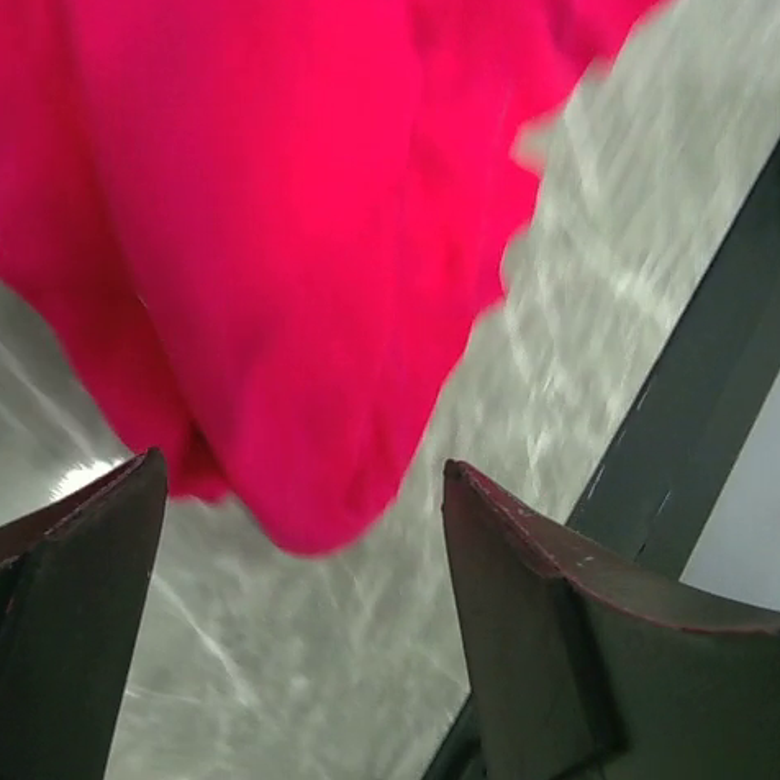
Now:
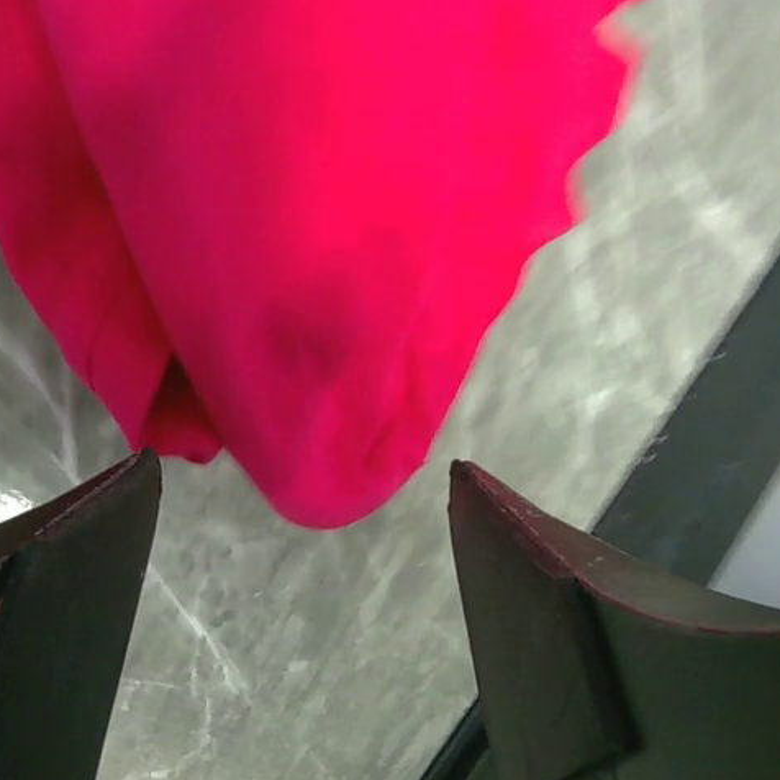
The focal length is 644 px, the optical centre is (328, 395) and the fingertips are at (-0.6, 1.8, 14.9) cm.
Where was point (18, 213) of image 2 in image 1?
[78, 325]
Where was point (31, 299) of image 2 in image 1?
[86, 384]
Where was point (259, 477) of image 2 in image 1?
[258, 510]
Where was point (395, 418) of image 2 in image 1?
[367, 462]
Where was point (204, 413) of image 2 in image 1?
[216, 465]
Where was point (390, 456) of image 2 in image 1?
[366, 494]
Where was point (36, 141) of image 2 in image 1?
[88, 266]
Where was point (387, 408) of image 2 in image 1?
[359, 453]
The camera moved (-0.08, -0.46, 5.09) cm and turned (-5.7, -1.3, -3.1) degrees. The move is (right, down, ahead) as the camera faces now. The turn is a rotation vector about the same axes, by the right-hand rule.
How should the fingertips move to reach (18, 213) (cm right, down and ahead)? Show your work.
Match in image 1: (78, 325)
Lens distortion: small
With the camera's turn undone = (78, 325) rotated by (5.7, 1.3, 3.1) degrees = (97, 247)
Shift in x = 97 - 18 = 79 px
Pixels from centre = 97 - 328 = -231 px
Depth = (focal length * move right - pixels from centre * move ahead) / shift = (644 * (-0.08) - (-231) * 5.09) / 79 = (-51.52 - (-1175.79)) / 79 = 1124.27 / 79 = 14.2 cm
Right of the camera = (x - centre x) * depth / focal length = (18 - 328) * 14.2 / 644 = -6.8 cm
Down from the camera = (y - centre y) * depth / focal length = (213 - 395) * 14.2 / 644 = -4.0 cm
From the fingertips = (right, down, depth) - fingertips = (-6.8, -4.0, 14.2) - (-0.6, 1.8, 14.9) = (-6.2, -5.8, -0.7) cm
Between the fingers? no
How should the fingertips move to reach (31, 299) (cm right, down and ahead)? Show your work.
Match in image 1: (86, 384)
Lens distortion: small
With the camera's turn undone = (86, 384) rotated by (5.7, 1.3, 3.1) degrees = (103, 307)
Shift in x = 103 - 31 = 72 px
Pixels from centre = 103 - 328 = -225 px
Depth = (focal length * move right - pixels from centre * move ahead) / shift = (644 * (-0.08) - (-225) * 5.09) / 72 = (-51.52 - (-1145.25)) / 72 = 1093.73 / 72 = 15.2 cm
Right of the camera = (x - centre x) * depth / focal length = (31 - 328) * 15.2 / 644 = -7.0 cm
Down from the camera = (y - centre y) * depth / focal length = (299 - 395) * 15.2 / 644 = -2.3 cm
From the fingertips = (right, down, depth) - fingertips = (-7.0, -2.3, 15.2) - (-0.6, 1.8, 14.9) = (-6.4, -4.1, 0.3) cm
Between the fingers? no
